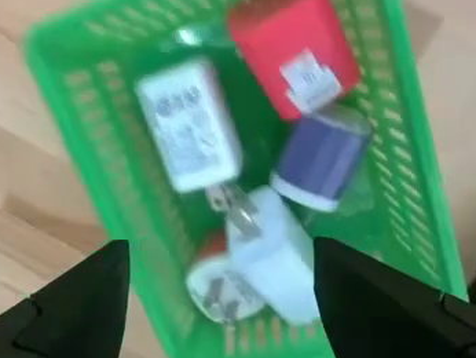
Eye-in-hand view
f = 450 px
Suppose the red block near x=297, y=33 and the white block near x=190, y=121 swapped positions. From the camera's view, which side of the red block near x=297, y=33 would the white block near x=190, y=121 sit on, right or left?
=> right
Trading the positions of the white block near x=190, y=121 and the white plug, which of them, the white plug or the white block near x=190, y=121, moves to the right?
=> the white block
